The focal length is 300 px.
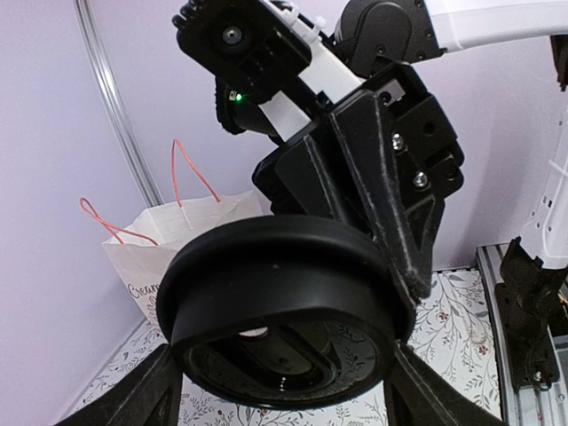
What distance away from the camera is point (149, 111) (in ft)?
2.069

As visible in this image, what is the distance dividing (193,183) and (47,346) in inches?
19.32

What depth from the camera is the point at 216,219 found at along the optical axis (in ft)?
1.424

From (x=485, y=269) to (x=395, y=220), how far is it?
0.526 metres

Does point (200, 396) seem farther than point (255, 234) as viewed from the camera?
Yes

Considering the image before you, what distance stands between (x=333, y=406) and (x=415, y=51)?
1.344ft

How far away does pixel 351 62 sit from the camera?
0.548 ft

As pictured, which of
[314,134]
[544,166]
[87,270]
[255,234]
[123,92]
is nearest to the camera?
[255,234]

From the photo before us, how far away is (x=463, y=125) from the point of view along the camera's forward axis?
0.431 metres

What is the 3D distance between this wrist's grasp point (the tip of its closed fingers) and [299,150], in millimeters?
82

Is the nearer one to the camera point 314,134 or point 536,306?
point 314,134

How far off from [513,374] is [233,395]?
391 millimetres

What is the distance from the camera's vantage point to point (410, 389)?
0.229 feet

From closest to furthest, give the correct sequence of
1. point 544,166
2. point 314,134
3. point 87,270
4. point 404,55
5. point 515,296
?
point 314,134, point 404,55, point 515,296, point 544,166, point 87,270

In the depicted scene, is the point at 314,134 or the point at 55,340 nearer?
the point at 314,134

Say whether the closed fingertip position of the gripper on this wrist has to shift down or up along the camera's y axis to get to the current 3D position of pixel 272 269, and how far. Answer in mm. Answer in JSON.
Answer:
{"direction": "up", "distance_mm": 37}

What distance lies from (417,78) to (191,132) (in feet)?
1.865

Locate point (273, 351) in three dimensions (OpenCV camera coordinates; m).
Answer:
(-0.002, 0.043, 0.085)

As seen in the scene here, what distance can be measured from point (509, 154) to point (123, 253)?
631 mm

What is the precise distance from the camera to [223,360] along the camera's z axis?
3.31 inches

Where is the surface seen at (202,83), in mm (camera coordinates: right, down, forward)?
(-156, -248, 554)

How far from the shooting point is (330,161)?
0.380ft

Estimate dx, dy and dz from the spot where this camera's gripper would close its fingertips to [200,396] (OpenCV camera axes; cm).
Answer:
(-13.2, 25.1, 31.9)

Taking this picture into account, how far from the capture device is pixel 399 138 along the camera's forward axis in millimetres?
116

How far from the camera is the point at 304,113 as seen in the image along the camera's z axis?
0.145 metres

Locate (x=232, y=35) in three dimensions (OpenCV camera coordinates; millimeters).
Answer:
(-19, -67, 103)

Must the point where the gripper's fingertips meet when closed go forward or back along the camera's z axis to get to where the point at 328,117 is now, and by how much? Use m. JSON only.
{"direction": "forward", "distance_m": 0.029}
